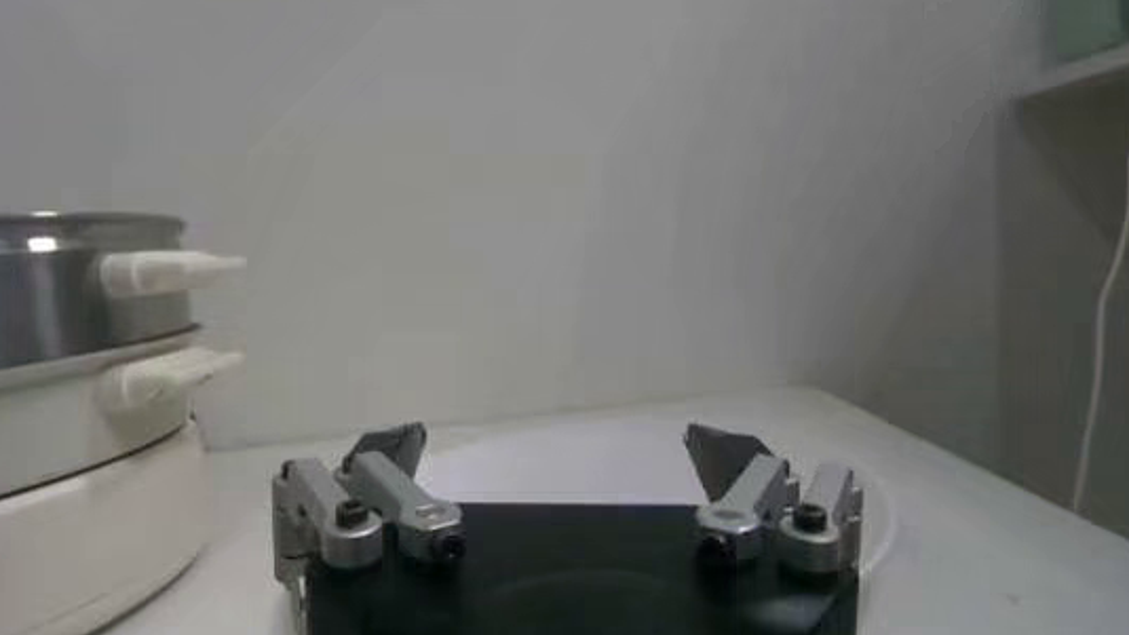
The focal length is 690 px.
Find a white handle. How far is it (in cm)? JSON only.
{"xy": [140, 273], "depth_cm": 37.3}
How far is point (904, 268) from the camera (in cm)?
73.9
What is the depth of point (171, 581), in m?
0.42
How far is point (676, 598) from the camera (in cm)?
13.1
